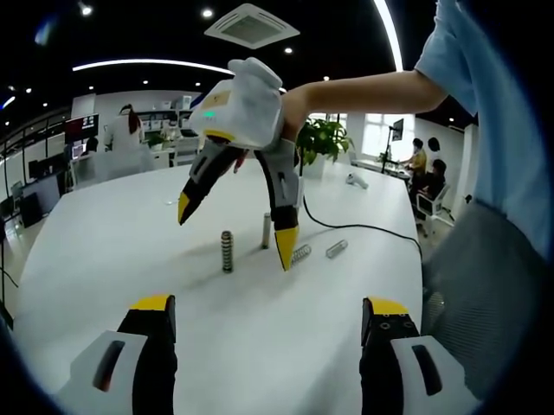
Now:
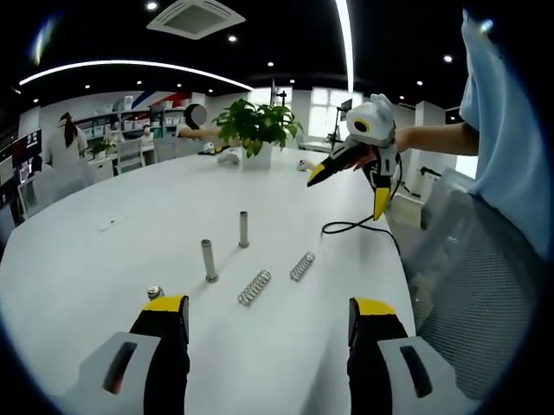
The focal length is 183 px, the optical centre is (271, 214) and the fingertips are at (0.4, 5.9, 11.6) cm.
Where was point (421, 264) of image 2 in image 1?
[436, 268]
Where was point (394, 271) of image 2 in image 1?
[412, 271]
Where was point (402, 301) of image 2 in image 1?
[416, 300]
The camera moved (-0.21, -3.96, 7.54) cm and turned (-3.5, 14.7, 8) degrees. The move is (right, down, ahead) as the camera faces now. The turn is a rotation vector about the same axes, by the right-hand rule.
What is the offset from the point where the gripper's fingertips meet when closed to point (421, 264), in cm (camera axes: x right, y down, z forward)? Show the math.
Same point in image 1: (436, 268)
Lens distortion: too large to triangulate
Depth by eye ≈ 22.0 cm
Right of the camera ≈ 25.0 cm
Down from the camera ≈ 8.4 cm
From the fingertips = (right, down, depth) - fingertips = (25.0, 8.4, 22.0) - (0.4, 5.9, 11.6) = (24.6, 2.5, 10.4) cm
Is that point where the fingertips would close? no
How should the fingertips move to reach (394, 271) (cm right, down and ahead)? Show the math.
Same point in image 1: (412, 271)
Lens distortion: too large to triangulate
Depth by eye ≈ 23.5 cm
Right of the camera ≈ 19.8 cm
Down from the camera ≈ 9.2 cm
From the fingertips = (right, down, depth) - fingertips = (19.8, 9.2, 23.5) - (0.4, 5.9, 11.6) = (19.4, 3.3, 11.9) cm
Is that point where the fingertips would close? no
